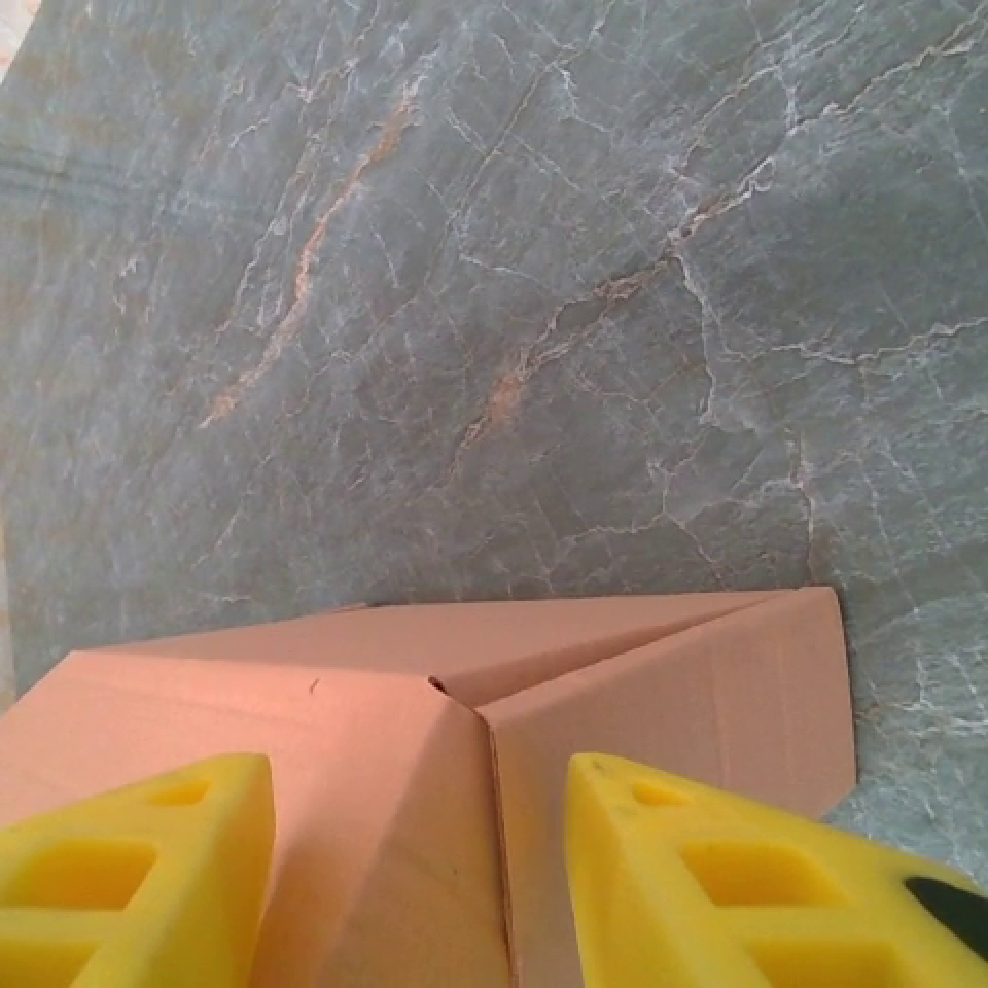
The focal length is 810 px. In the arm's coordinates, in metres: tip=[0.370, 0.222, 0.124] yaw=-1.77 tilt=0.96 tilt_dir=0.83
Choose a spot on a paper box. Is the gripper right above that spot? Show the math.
Paper box: pixel (418, 729)
Going straight down, the gripper lands at: (423, 790)
Gap right in the picture: about -0.001 m
Gap up in the picture: about 0.007 m
Picture right, in the arm's axes = (cos(yaw), sin(yaw)) = (cos(-1.77), sin(-1.77)) = (-0.198, -0.980)
Picture up, in the arm's axes = (-sin(yaw), cos(yaw)) = (0.980, -0.198)
Move = gap right * picture right + gap up * picture up = -0.001 * (-0.198, -0.980) + 0.007 * (0.980, -0.198) = (0.007, 0.000) m
Target = tip + move = (0.370, 0.222) + (0.007, 0.000) = (0.377, 0.222) m
Length of the move = sqrt(0.007^2 + 0.000^2) = 0.007 m
Lined up (within 0.02 m)? 0.007 < 0.02, so yes
